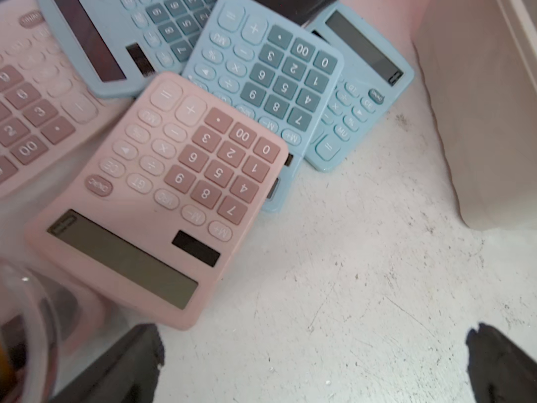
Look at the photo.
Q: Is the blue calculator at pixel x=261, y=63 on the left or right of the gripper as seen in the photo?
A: left
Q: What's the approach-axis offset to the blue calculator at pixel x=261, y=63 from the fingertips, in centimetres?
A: 22.1 centimetres
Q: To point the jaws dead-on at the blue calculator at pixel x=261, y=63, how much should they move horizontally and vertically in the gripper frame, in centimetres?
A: 4.1 centimetres left, then 2.7 centimetres up
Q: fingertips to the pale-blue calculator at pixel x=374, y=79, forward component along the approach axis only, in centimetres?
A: 28.0 centimetres
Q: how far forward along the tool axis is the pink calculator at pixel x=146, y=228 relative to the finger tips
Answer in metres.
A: 0.118 metres
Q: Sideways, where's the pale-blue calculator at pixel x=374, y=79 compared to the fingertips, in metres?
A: 0.067 metres right
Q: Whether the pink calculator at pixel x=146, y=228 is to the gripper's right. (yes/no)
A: no
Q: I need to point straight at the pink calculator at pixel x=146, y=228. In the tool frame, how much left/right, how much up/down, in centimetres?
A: 11.1 centimetres left, then 5.5 centimetres down
